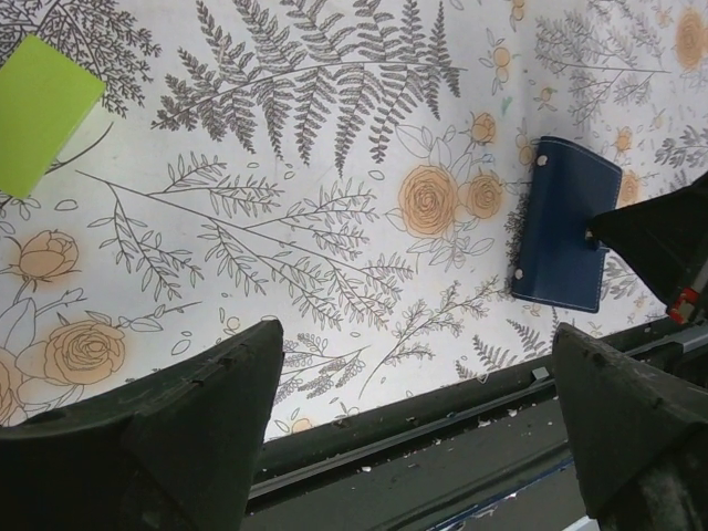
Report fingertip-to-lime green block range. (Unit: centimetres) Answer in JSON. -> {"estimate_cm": 14.8}
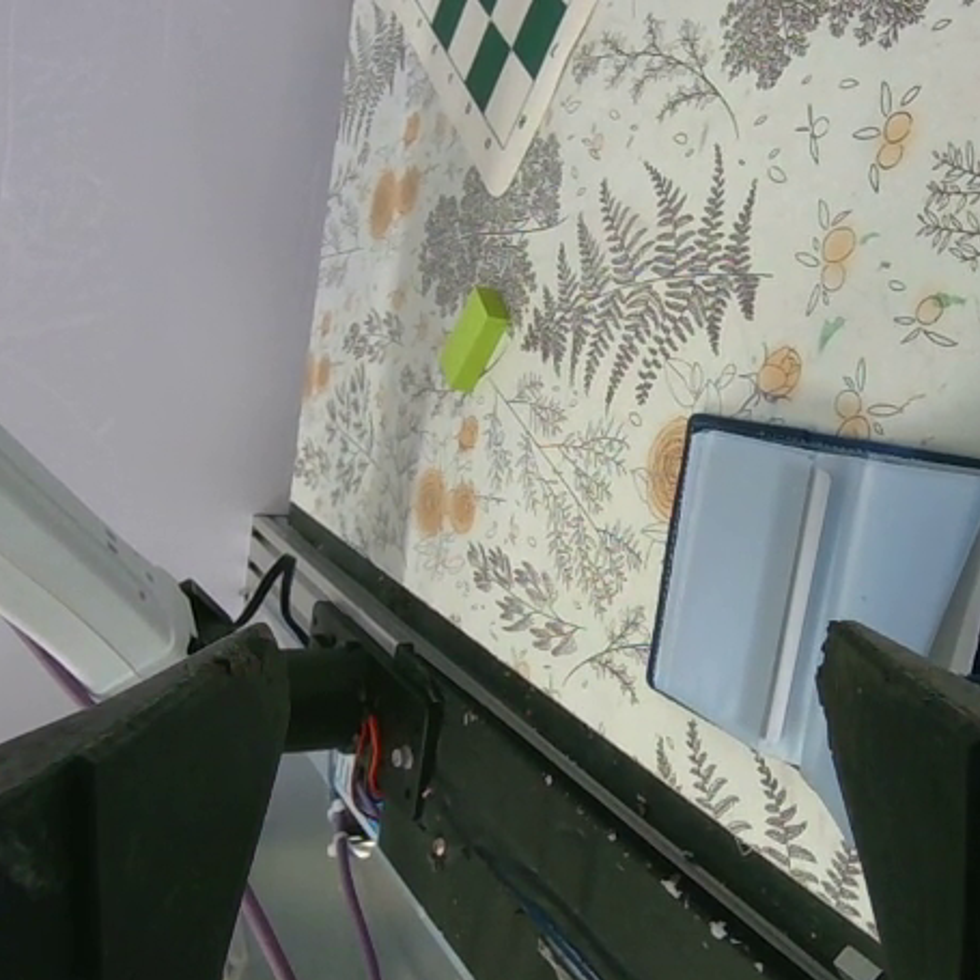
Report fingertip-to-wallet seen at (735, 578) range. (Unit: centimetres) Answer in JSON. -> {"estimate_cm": 16.4}
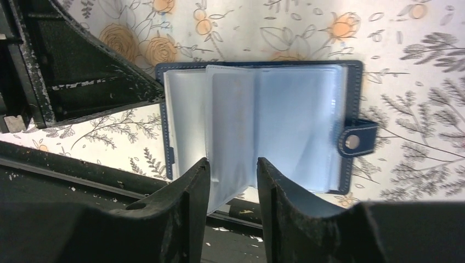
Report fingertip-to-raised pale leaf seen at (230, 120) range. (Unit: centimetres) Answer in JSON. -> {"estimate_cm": 2.7}
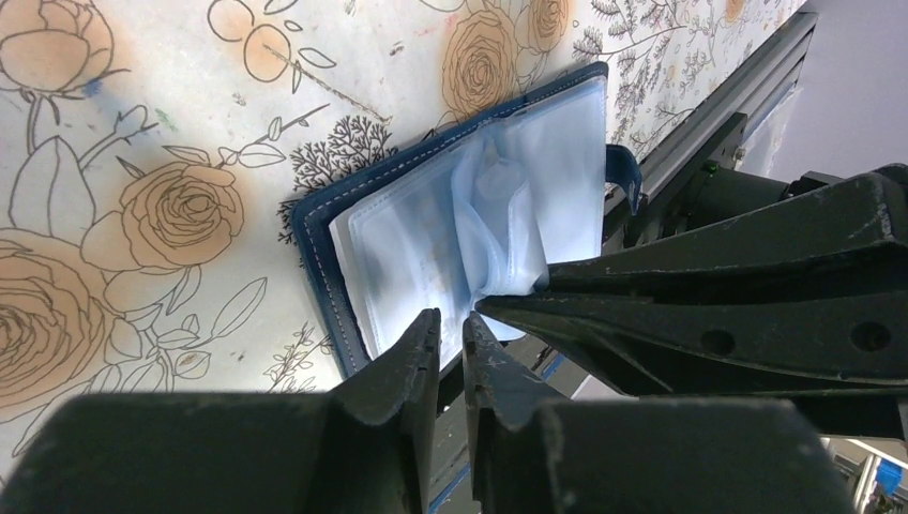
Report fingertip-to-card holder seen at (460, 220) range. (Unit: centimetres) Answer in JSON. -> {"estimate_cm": 3.5}
